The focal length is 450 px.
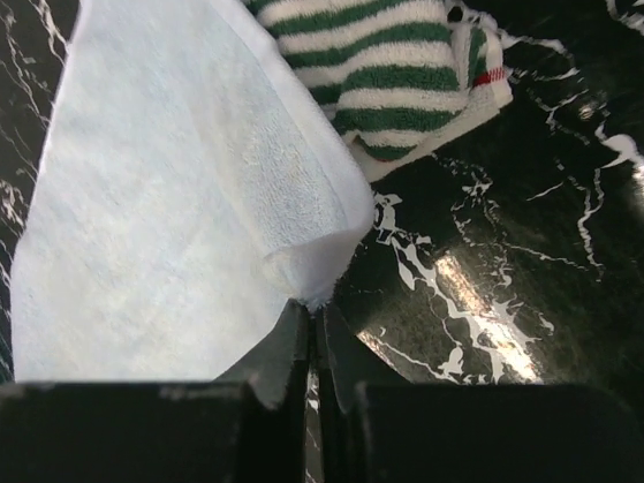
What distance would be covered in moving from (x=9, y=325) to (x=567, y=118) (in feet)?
2.11

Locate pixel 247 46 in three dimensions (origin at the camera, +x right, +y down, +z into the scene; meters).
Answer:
(-0.034, -0.089, 0.205)

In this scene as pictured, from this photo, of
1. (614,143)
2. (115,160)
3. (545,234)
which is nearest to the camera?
(614,143)

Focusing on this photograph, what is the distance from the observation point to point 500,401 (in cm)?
3.3

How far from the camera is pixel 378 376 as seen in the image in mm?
82

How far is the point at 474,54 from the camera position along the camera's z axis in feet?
0.59

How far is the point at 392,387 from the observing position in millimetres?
33

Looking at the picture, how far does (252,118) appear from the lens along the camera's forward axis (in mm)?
212

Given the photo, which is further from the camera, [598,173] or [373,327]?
[373,327]

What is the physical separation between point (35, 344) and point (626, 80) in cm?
55.1

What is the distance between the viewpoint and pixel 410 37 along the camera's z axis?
174mm

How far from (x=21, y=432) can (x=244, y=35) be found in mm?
205

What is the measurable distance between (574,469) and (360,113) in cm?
17.2

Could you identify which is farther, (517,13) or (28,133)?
(28,133)

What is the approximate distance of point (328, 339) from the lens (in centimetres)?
10.2

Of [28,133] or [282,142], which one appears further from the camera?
[28,133]

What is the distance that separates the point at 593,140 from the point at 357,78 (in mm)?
98

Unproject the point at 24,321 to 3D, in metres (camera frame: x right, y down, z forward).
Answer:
(-0.316, 0.084, 0.470)

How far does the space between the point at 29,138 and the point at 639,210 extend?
0.47 m

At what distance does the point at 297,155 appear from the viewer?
192 millimetres

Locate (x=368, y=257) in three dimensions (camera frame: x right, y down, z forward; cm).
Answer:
(2.6, 0.9, 25.3)

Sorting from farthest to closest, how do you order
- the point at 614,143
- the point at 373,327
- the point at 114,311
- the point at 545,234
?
the point at 114,311 → the point at 373,327 → the point at 545,234 → the point at 614,143

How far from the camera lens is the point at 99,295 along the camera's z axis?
0.41 metres
